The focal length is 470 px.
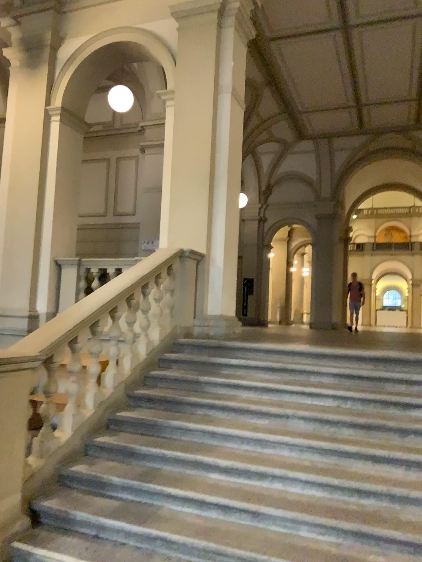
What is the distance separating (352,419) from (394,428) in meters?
0.31

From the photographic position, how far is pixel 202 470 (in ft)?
11.1

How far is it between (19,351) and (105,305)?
1130 mm

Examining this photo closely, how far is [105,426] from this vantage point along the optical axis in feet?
13.0

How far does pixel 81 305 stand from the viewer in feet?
12.7

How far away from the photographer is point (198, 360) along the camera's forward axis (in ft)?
16.0

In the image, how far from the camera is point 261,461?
3.38m

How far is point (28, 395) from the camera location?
10.1 feet

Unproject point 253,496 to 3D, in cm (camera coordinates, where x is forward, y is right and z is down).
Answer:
(311, 28, 142)

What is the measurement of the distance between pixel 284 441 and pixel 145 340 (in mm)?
1826

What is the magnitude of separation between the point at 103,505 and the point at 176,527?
56 cm

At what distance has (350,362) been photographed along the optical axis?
14.8 feet

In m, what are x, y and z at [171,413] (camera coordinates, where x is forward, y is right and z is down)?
(4.03, -0.33, 1.13)

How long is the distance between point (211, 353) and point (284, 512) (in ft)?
7.18

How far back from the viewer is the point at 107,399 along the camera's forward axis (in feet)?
13.6

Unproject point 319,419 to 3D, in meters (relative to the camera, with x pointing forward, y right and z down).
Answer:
(3.79, 0.87, 1.11)

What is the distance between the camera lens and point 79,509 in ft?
10.2

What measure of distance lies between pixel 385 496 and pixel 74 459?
2.22 m
